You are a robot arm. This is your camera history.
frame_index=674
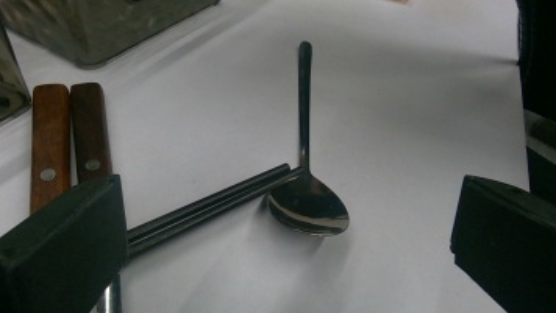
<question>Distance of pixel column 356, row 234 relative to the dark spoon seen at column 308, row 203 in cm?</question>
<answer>about 3.1 centimetres</answer>
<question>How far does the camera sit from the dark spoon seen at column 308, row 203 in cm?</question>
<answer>about 15.6 centimetres</answer>
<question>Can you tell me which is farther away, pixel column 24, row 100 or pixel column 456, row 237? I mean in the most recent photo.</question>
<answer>pixel column 24, row 100</answer>
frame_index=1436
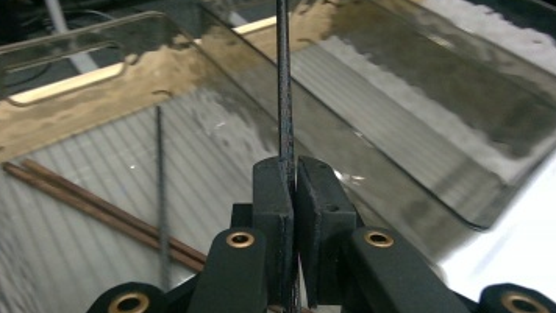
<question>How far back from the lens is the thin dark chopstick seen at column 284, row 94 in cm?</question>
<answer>about 12.5 centimetres</answer>
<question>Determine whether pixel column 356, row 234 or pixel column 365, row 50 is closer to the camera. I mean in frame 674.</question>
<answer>pixel column 356, row 234</answer>
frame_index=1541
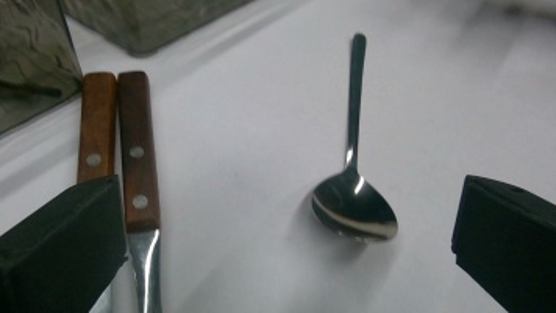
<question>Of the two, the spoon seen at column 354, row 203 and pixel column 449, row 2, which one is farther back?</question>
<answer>pixel column 449, row 2</answer>
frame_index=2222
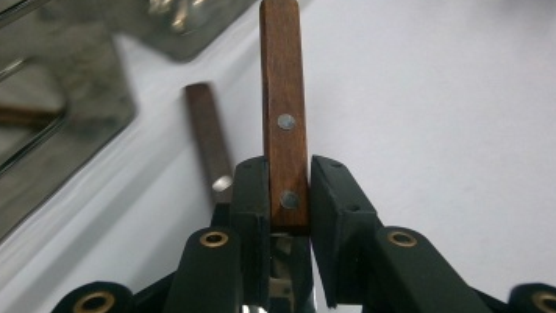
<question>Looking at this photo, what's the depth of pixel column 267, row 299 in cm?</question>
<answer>about 7.9 centimetres</answer>
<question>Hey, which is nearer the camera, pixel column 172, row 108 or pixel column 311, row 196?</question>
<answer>pixel column 311, row 196</answer>
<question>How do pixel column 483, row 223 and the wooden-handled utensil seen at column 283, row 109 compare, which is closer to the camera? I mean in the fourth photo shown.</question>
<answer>the wooden-handled utensil seen at column 283, row 109</answer>
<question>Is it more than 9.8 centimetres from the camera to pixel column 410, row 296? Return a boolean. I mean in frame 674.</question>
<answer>true</answer>
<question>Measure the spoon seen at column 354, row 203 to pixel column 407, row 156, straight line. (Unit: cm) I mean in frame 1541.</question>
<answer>about 5.9 centimetres</answer>
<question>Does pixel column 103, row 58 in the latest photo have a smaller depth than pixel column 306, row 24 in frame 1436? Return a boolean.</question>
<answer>true</answer>
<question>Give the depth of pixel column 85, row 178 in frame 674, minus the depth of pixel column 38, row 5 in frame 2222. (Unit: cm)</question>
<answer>4.3 centimetres</answer>
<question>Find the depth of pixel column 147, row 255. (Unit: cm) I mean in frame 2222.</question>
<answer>about 13.6 centimetres</answer>
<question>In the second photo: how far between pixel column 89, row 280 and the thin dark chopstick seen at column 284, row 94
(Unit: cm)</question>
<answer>about 16.4 centimetres</answer>
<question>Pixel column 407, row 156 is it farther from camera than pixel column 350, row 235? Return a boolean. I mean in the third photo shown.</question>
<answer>true</answer>
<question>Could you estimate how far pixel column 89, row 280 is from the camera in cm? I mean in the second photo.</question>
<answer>about 19.2 centimetres</answer>
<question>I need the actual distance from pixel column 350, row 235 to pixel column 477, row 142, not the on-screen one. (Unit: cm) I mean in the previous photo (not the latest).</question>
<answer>about 12.4 centimetres</answer>
